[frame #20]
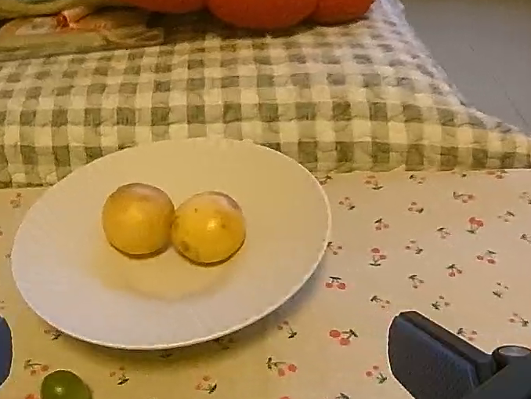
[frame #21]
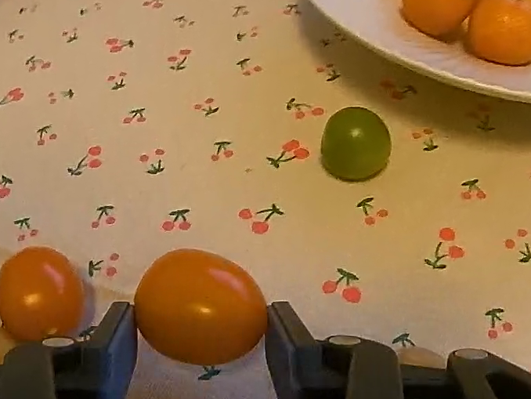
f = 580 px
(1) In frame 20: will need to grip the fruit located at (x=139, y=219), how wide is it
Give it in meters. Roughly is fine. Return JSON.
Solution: {"answer_m": 0.05}
